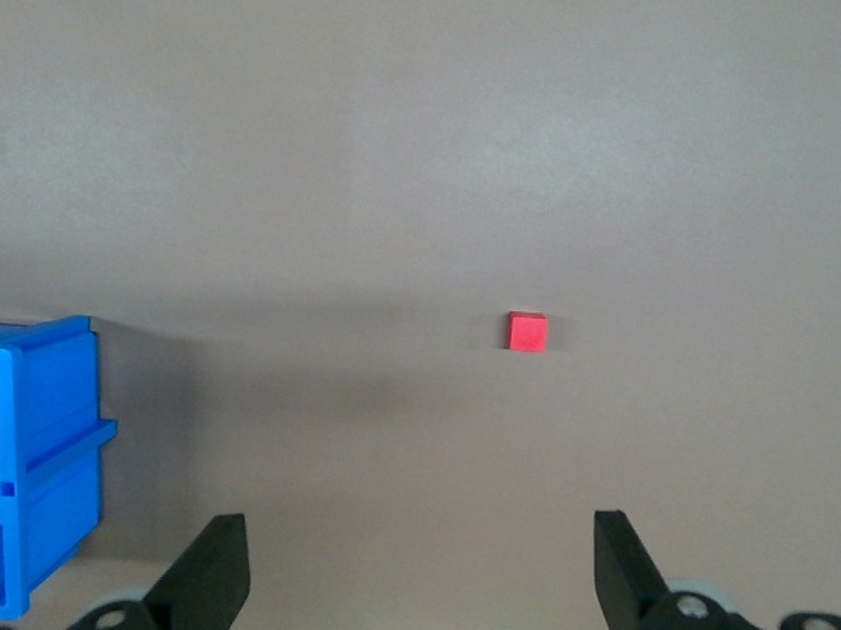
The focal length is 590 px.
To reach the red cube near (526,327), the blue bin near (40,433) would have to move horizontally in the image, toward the right.
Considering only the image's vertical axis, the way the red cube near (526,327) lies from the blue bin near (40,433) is up.
